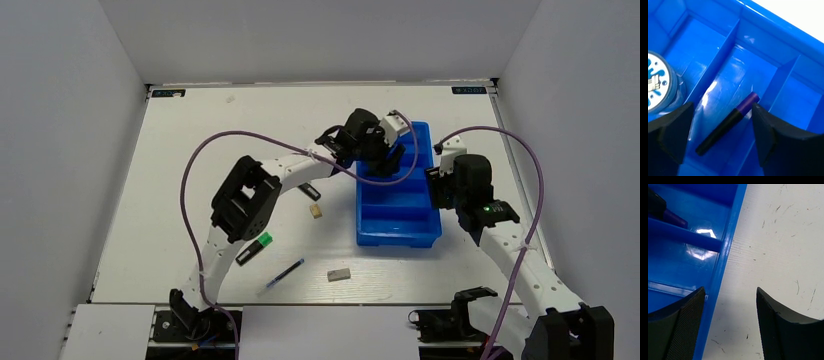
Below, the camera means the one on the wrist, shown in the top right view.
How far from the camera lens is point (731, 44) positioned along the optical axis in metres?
0.205

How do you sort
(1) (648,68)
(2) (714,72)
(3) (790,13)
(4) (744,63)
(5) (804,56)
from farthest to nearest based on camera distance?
(3) (790,13), (4) (744,63), (2) (714,72), (5) (804,56), (1) (648,68)

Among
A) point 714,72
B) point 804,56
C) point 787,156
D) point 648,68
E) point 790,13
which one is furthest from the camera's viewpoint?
point 790,13

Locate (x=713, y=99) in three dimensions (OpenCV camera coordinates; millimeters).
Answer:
(-33, 17, 206)

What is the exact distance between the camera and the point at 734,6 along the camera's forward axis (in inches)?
6.00

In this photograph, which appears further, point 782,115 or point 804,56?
point 782,115

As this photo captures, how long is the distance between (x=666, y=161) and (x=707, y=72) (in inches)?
4.07

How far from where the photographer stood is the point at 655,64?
0.133m

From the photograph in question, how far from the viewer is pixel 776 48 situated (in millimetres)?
183

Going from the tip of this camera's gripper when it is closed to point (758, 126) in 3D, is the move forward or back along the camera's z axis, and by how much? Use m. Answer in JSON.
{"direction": "back", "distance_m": 0.035}

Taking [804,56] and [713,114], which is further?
[713,114]

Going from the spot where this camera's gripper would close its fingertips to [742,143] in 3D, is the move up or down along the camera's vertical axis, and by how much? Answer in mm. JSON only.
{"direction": "down", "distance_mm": 54}

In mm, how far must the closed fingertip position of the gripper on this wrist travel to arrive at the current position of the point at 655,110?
64

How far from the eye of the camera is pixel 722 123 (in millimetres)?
184

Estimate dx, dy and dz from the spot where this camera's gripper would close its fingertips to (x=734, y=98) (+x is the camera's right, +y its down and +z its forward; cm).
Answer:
(1.2, -0.3, 6.2)

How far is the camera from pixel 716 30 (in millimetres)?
218

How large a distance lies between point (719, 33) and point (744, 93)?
10.1cm

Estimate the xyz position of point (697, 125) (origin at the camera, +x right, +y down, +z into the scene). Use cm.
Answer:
(-5.4, 5.2, 19.8)

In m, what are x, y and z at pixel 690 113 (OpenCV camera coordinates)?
(-0.045, 0.025, 0.139)

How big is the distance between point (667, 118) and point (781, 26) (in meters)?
0.135

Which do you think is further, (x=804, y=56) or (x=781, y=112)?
(x=781, y=112)

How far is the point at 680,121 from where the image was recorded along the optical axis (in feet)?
0.358

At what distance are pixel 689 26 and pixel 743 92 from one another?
12.9cm

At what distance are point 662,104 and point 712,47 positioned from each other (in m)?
0.121

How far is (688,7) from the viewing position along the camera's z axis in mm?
197

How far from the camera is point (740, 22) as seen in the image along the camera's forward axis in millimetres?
172

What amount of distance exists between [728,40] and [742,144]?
13.2 cm
